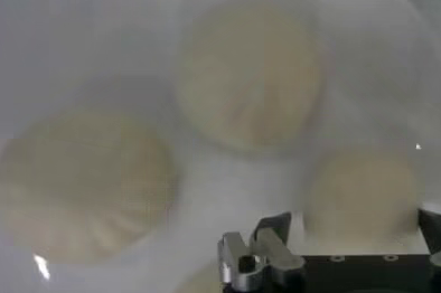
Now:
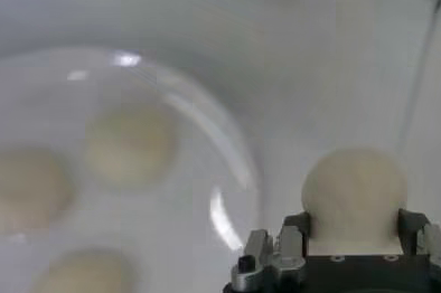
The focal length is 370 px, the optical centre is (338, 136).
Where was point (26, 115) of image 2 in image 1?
[79, 52]
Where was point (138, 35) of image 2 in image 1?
out of view
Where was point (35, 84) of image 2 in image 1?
out of view
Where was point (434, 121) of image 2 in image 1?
out of view
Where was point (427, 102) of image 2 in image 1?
out of view
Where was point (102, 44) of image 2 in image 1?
out of view
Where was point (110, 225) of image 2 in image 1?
[244, 219]
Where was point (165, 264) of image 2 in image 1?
hidden
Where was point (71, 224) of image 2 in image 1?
[186, 225]
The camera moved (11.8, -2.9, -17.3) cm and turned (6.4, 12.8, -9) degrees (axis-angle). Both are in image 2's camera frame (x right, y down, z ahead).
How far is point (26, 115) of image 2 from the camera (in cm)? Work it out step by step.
Same point in image 1: (79, 52)
Lens distortion: too large to triangulate
Depth by eye ≈ 33.5 cm
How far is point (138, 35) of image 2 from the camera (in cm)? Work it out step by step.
Same point in image 1: out of view, so can't triangulate
Depth by eye ≈ 38.0 cm
